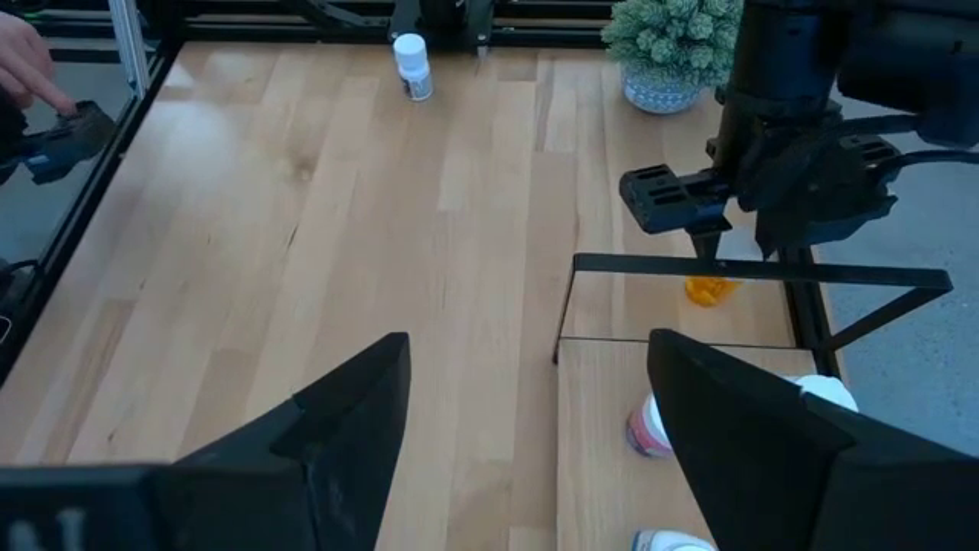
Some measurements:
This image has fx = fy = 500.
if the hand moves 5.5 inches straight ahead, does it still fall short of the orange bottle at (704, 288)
yes
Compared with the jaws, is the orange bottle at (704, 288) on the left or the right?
That's right.
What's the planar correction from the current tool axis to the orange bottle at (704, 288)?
Go 7.2 inches to the right and 4.4 inches down.
